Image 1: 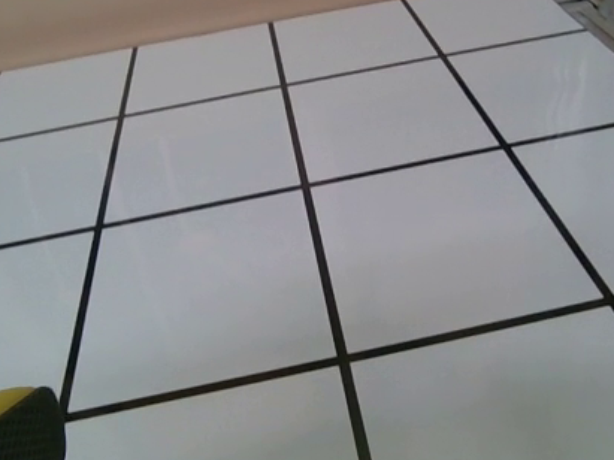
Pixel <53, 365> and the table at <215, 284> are 68 mm apart.
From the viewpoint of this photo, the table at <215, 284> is 248 mm away.
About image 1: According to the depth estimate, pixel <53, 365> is 230 mm from the camera.
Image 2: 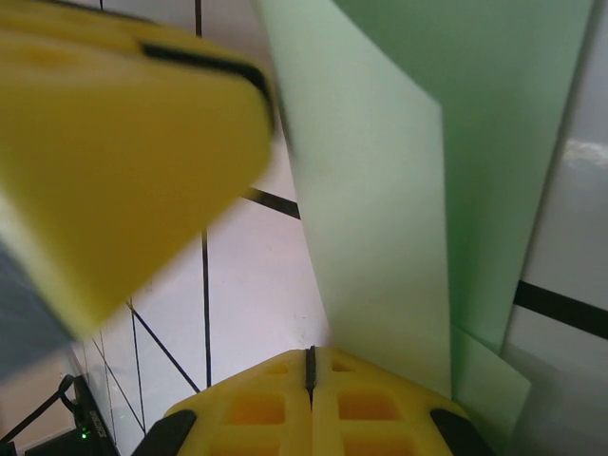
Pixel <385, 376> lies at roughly 74 mm from the camera.
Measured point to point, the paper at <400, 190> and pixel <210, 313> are 105 mm apart.
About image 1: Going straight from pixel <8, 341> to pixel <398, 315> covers 155 mm.
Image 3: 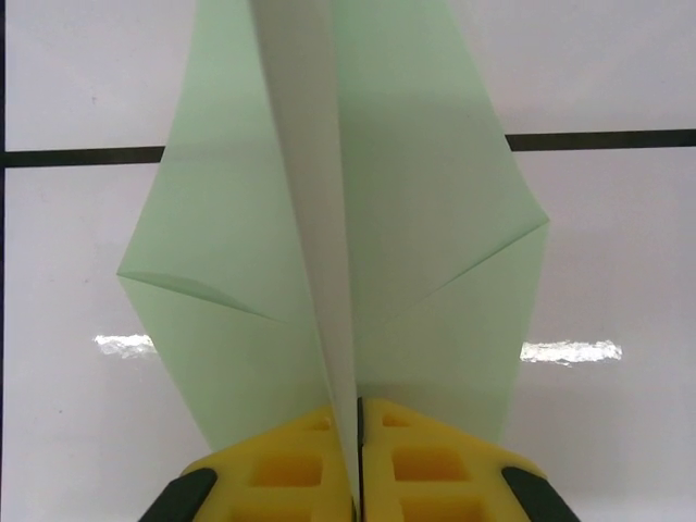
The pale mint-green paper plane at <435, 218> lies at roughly 97 mm from the camera.
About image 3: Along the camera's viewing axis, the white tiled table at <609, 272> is 96 mm out.
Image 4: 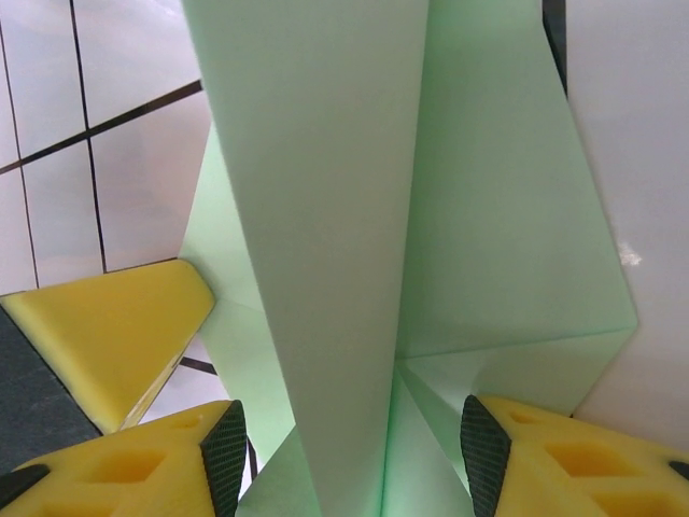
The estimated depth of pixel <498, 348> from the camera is 91 mm.
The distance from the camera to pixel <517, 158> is 84 mm.
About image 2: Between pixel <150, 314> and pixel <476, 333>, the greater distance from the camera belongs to pixel <150, 314>.
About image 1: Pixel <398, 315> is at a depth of 223 mm.
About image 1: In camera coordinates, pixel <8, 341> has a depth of 241 mm.
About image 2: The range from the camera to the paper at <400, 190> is 63 mm.
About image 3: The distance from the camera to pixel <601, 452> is 94 mm.
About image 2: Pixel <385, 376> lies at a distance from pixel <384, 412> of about 7 mm.
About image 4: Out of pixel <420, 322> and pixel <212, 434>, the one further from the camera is pixel <420, 322>.
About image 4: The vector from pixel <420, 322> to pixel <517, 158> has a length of 42 mm.
